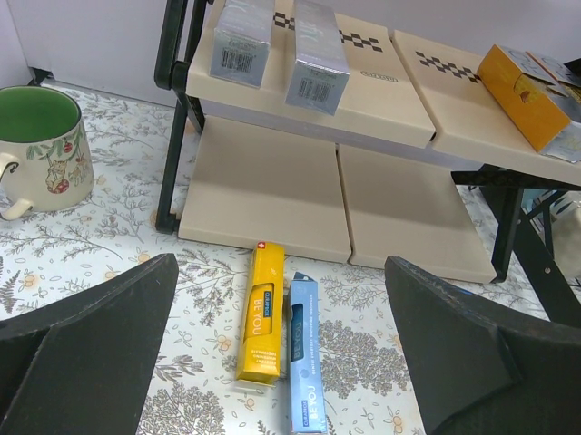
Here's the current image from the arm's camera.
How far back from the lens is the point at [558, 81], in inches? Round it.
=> 16 in
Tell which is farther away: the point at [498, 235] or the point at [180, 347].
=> the point at [498, 235]
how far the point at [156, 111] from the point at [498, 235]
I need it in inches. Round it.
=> 24 in
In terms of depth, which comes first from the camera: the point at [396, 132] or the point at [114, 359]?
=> the point at [114, 359]
